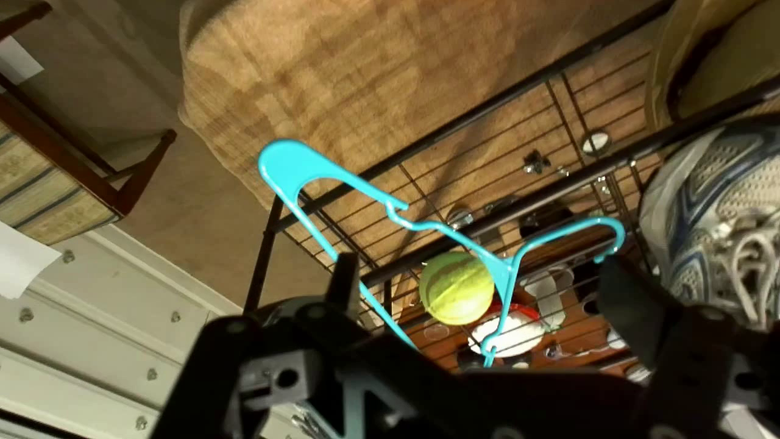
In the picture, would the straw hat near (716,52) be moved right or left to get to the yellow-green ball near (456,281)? left
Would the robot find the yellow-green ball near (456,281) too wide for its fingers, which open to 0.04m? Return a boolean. true
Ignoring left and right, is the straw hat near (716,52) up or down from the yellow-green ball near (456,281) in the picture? up
